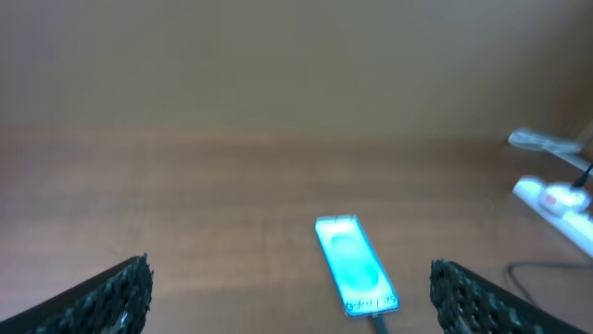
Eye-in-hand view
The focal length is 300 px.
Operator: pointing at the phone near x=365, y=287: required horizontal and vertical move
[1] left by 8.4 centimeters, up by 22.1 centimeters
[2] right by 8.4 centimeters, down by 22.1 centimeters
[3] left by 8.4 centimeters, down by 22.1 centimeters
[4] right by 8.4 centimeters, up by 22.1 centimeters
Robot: 2
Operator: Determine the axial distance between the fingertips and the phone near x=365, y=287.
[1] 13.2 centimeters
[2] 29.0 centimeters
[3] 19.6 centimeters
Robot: 3
